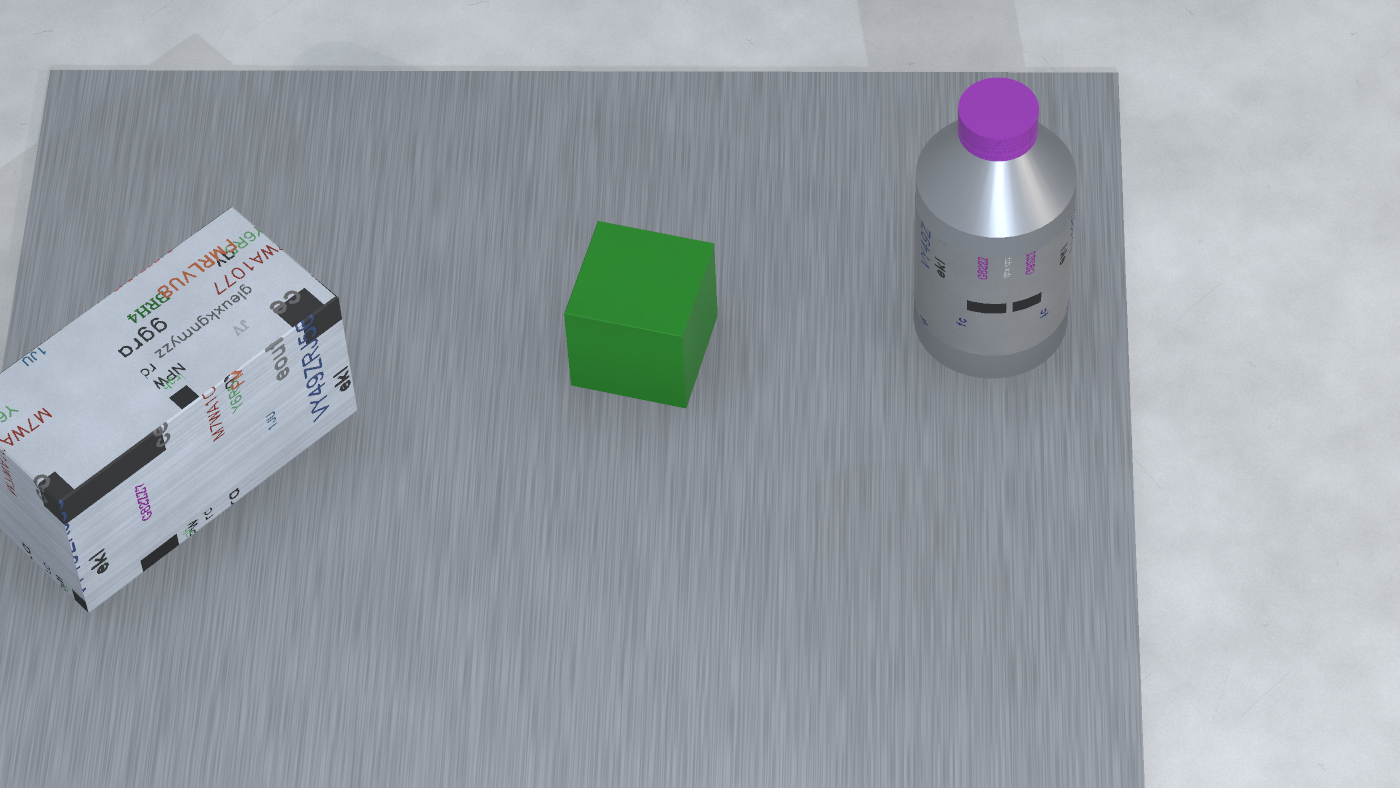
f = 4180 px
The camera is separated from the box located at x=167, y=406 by 1.55 meters.
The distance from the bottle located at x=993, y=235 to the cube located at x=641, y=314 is 0.14 meters.
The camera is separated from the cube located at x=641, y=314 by 1.60 meters.
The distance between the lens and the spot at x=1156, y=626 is 1.57 meters.
